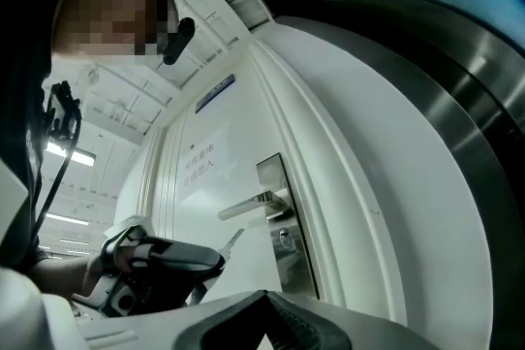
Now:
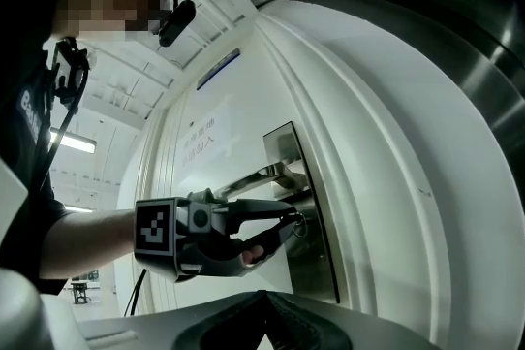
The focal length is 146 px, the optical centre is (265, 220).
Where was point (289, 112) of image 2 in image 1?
[276, 144]
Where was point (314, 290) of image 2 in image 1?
[300, 292]
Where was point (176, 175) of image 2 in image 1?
[179, 193]
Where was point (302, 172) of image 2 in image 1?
[287, 196]
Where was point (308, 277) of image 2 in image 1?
[292, 282]
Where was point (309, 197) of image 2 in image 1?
[293, 216]
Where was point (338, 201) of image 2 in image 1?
[313, 220]
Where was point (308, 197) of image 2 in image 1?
[292, 216]
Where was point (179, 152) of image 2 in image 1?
[181, 172]
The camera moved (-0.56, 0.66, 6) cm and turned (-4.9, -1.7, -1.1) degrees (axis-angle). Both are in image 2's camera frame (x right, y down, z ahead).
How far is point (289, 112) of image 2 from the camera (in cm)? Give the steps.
Same point in image 1: (276, 144)
Lens distortion: too large to triangulate
Depth by eye ≈ 26.8 cm
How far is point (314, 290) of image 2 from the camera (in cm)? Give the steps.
Same point in image 1: (300, 292)
Lens distortion: too large to triangulate
Depth by eye ≈ 19.7 cm
